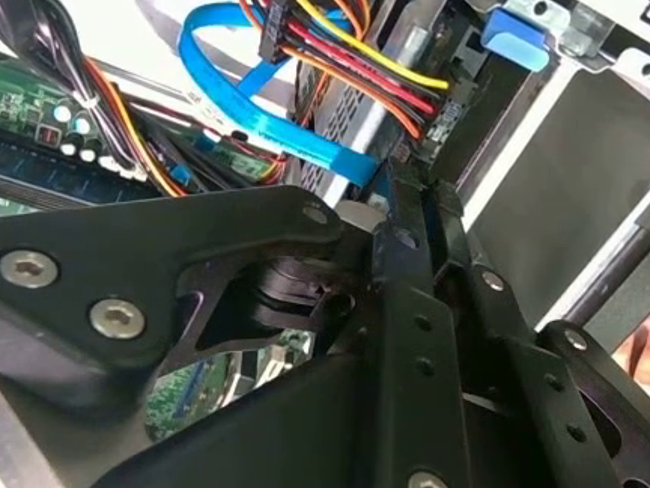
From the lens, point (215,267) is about 9.6 centimeters away.
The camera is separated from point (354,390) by 8.4 centimeters.
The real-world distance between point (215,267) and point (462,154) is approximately 9.7 centimeters.
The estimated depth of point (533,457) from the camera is 8.1 centimeters.
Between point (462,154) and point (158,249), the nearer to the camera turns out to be point (158,249).
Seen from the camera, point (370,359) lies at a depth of 8.6 centimeters.
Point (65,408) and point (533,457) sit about 6.1 centimeters from each other.
